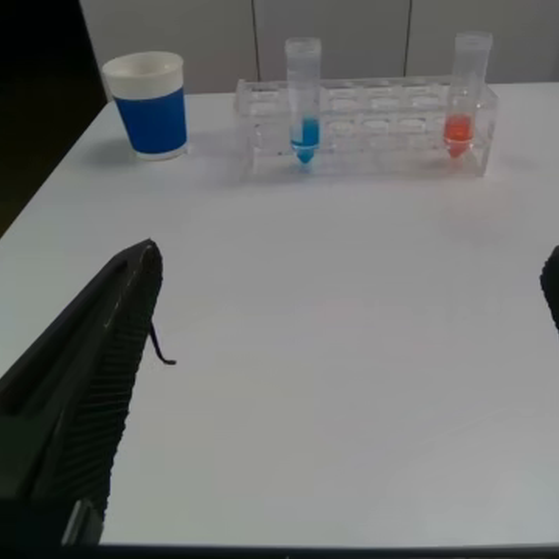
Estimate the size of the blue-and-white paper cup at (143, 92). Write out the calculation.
Actual size ~ 10.7 cm
Edges: (142, 53), (147, 159)
Size in pixels = sqrt((147 - 142)**2 + (159 - 53)**2) = 106 px
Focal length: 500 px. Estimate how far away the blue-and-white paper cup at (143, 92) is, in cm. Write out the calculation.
Distance from the camera = focal length * actual size / size in pixels = 500 * 10.7 / 106 = 50.5 cm
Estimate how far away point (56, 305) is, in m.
0.360
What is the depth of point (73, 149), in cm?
54.7
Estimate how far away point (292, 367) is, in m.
0.313
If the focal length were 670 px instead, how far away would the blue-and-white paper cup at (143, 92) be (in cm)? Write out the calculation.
Distance from the camera = focal length * actual size / size in pixels = 670 * 10.7 / 106 = 67.6 cm
